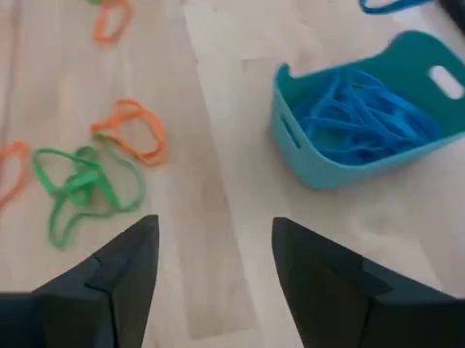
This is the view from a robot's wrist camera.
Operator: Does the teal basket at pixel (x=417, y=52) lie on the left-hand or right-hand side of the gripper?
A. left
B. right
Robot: B. right
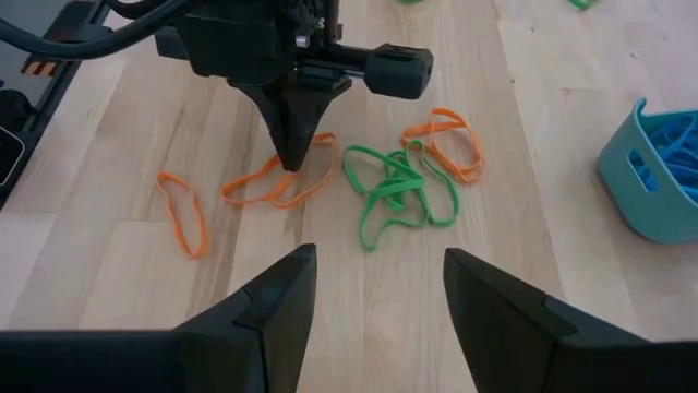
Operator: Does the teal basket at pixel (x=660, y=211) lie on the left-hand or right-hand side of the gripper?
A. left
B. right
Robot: B. right
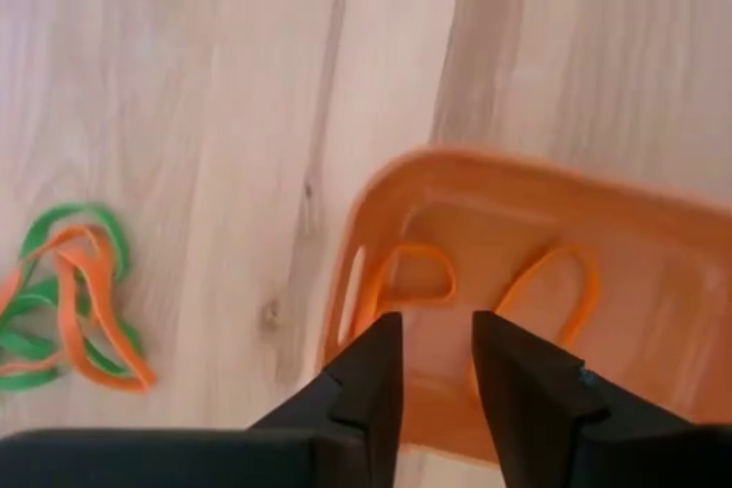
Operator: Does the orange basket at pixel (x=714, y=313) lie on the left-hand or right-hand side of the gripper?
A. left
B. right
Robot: B. right
